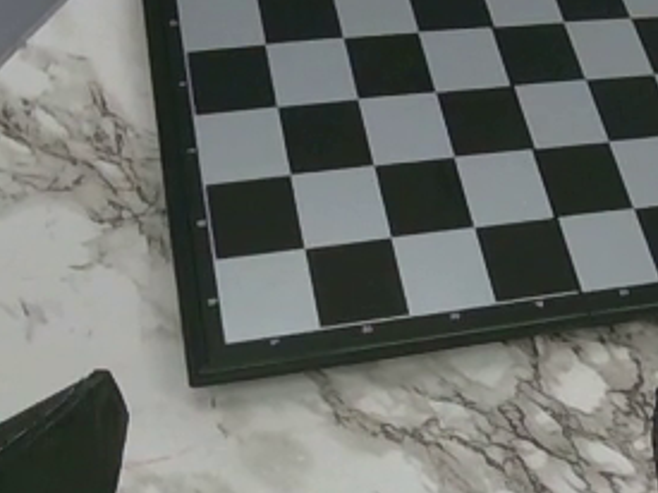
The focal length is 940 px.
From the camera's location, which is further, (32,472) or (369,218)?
(369,218)

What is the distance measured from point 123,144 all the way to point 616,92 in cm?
22.5

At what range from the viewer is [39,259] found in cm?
39.2

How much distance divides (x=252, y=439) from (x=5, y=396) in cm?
9.3

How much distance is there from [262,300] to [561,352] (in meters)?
0.126

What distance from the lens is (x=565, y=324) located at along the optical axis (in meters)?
0.369

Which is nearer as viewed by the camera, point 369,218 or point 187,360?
point 187,360

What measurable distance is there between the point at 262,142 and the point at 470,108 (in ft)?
0.308

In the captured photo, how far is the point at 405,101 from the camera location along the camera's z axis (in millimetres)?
419

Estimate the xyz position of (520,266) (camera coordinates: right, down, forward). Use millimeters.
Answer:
(79, 8, 379)

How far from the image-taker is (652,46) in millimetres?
446

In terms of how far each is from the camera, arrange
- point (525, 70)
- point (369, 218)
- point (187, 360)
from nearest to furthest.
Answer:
point (187, 360) < point (369, 218) < point (525, 70)

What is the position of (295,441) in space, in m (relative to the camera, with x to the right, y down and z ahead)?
(-0.012, 0.075, 0.359)

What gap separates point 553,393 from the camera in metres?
0.375

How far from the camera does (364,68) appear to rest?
42.7cm

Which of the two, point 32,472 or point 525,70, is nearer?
point 32,472

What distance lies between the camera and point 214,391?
0.368m

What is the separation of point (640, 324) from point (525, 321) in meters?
0.062

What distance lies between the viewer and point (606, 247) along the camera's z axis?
38.6 cm

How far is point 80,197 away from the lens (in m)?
0.408

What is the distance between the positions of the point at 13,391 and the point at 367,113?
0.183m

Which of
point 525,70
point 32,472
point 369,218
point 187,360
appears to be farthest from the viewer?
point 525,70

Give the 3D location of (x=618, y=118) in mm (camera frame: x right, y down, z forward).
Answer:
(133, -59, 422)
